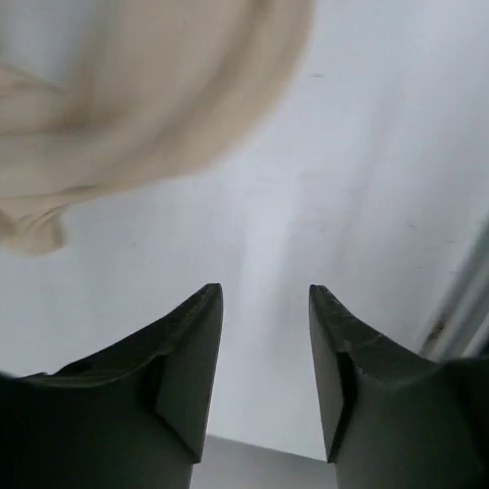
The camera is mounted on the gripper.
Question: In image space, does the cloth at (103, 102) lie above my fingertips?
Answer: yes

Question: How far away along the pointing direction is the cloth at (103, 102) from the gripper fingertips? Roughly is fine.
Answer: 12 centimetres

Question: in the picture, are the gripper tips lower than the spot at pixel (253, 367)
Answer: no

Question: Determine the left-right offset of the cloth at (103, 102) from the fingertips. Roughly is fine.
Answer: left: 9 centimetres

